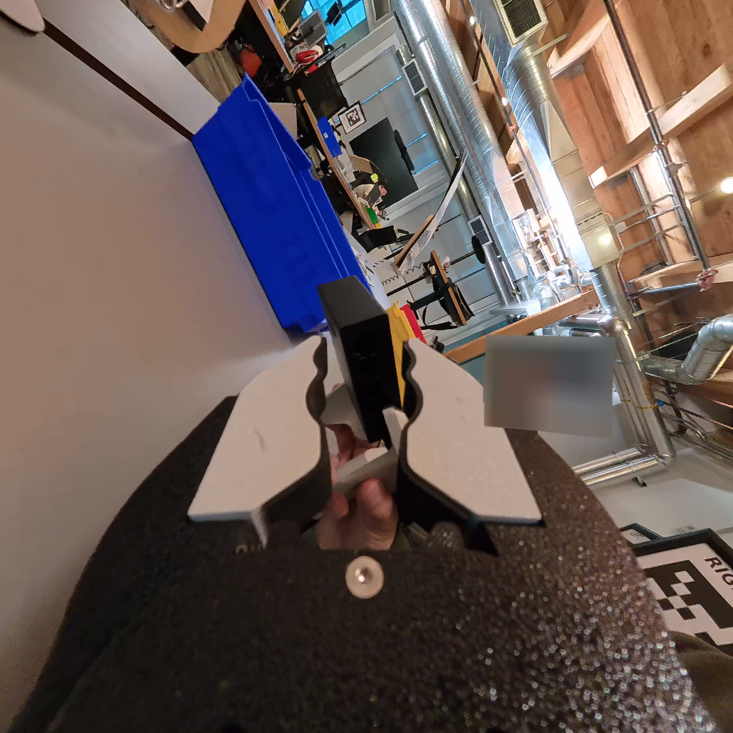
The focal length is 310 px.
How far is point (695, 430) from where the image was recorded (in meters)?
3.206

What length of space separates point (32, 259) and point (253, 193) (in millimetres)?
267

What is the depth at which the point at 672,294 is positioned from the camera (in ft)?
10.837

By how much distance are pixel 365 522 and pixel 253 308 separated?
0.855 feet

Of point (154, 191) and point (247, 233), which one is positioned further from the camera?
point (247, 233)

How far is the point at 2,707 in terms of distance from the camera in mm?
99

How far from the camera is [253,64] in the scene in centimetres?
409.7

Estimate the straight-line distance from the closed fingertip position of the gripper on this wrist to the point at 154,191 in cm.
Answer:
28.1

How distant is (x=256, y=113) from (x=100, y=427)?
1.242 ft

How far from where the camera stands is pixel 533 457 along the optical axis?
0.074 meters

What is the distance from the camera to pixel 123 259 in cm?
21.7

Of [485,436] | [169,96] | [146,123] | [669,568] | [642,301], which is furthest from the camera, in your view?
[642,301]

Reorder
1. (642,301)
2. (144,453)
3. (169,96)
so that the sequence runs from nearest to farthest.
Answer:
1. (144,453)
2. (169,96)
3. (642,301)

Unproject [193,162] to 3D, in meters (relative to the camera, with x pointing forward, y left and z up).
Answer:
(0.372, 0.209, 0.247)

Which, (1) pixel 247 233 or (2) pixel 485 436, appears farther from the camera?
(1) pixel 247 233

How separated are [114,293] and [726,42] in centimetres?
391.8

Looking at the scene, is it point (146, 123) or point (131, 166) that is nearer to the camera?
point (131, 166)

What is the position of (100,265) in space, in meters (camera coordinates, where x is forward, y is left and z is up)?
(0.199, 0.172, 0.065)

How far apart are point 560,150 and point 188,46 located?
3938 millimetres

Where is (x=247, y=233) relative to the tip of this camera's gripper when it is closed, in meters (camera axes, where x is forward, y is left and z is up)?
(0.247, 0.151, 0.159)

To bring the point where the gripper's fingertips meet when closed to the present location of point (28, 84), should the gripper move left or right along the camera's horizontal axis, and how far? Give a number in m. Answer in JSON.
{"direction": "left", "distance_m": 0.226}

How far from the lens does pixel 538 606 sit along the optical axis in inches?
1.80

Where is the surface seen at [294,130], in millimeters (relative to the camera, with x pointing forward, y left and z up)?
(2877, 677, 2209)

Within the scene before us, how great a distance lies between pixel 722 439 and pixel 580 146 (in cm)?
343.7

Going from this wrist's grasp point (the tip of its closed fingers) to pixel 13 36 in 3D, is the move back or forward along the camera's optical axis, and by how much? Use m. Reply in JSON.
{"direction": "forward", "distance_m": 0.068}

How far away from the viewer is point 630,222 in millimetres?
3432

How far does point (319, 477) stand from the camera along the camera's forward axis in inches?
2.78
